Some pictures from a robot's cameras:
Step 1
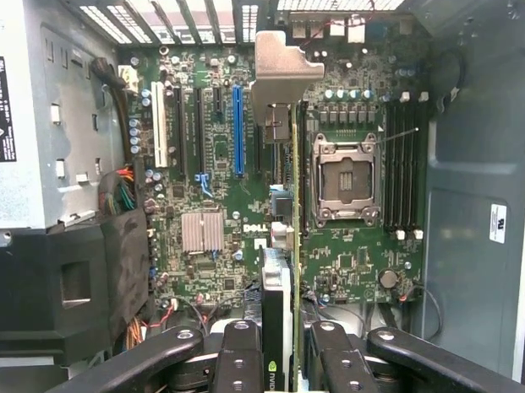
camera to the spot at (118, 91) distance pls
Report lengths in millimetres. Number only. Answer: 323
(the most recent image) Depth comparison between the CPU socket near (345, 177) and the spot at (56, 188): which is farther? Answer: CPU socket near (345, 177)
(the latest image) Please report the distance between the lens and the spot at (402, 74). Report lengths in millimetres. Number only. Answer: 352
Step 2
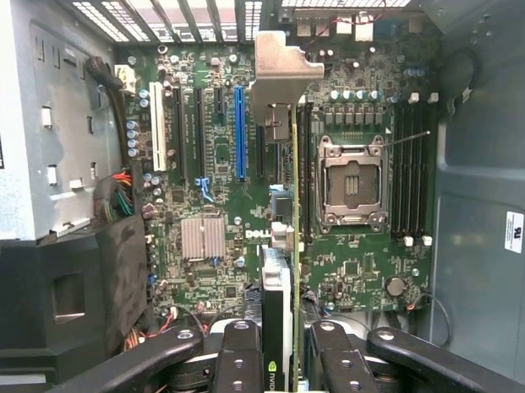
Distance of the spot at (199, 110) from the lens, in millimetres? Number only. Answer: 335
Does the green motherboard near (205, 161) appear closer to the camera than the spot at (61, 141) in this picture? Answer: no
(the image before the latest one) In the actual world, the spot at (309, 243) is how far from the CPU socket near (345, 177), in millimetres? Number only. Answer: 82
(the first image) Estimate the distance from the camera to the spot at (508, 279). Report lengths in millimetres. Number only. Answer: 252
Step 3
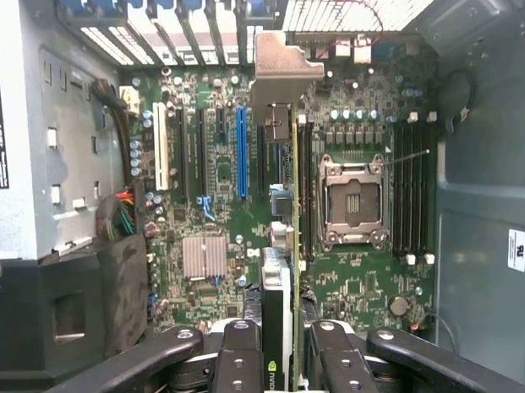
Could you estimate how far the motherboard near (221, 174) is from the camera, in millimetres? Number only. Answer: 345
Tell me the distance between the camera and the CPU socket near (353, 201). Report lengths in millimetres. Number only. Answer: 350
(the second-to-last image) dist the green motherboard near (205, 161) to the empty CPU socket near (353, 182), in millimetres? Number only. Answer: 156
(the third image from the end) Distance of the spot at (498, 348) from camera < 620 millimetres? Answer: yes
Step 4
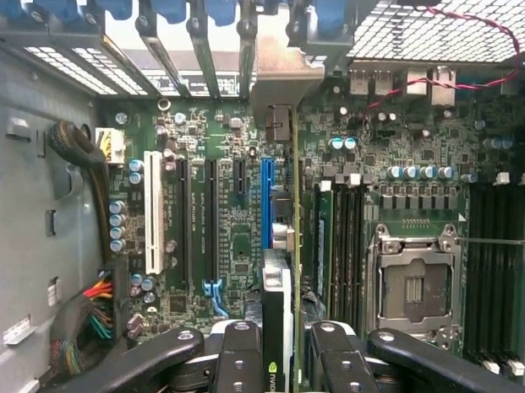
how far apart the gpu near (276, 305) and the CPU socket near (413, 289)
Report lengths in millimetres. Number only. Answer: 176
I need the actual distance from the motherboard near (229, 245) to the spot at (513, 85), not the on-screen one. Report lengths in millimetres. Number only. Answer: 232
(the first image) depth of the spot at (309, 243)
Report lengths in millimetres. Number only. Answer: 371
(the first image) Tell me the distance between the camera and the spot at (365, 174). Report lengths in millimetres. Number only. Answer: 363
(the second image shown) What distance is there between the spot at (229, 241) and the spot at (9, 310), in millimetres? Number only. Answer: 195
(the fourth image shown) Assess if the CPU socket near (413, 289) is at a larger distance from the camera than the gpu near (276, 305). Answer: yes
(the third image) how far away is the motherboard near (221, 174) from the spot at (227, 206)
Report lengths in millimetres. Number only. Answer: 34
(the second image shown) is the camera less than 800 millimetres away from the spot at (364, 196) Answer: yes
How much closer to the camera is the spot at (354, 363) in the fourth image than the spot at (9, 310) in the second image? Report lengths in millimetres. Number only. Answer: 119
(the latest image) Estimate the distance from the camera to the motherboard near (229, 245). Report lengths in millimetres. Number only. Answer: 247
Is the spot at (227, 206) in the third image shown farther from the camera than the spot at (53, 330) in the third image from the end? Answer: yes
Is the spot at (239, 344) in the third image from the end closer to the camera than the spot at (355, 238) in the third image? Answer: yes
